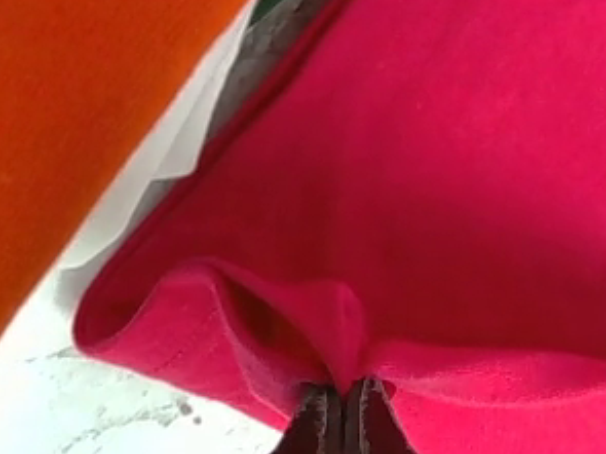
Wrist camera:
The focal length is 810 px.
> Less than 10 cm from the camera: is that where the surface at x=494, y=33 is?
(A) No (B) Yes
(A) No
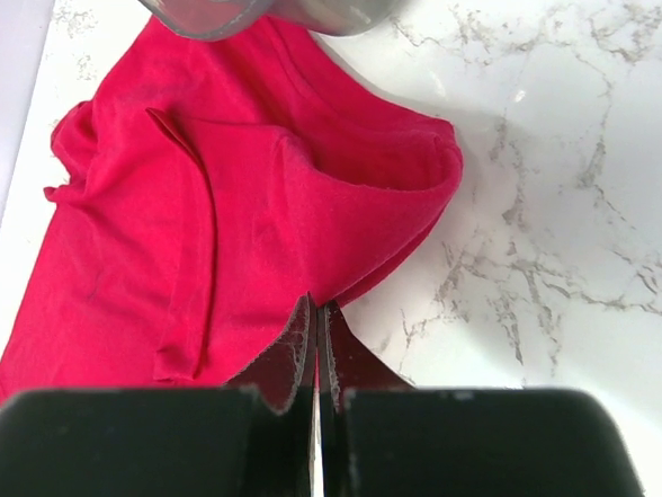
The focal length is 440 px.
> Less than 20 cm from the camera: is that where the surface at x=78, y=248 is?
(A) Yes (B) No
(B) No
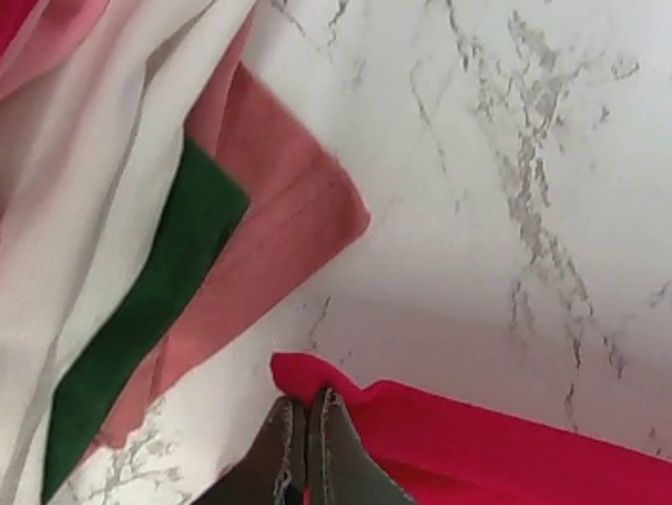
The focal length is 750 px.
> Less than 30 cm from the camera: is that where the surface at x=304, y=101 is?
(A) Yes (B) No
(A) Yes
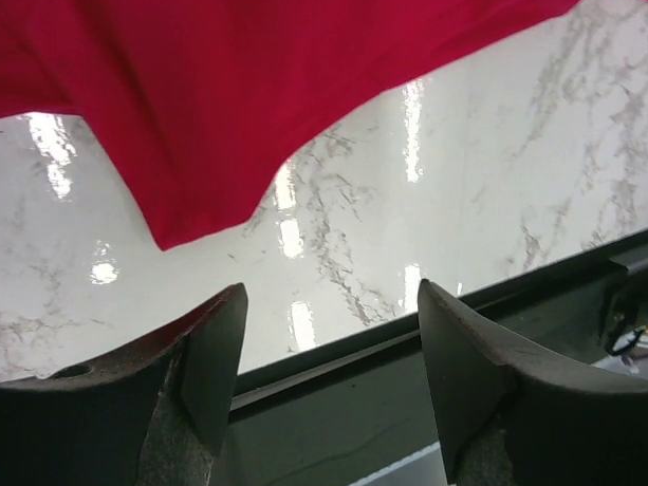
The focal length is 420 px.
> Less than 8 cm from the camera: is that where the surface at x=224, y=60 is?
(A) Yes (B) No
(B) No
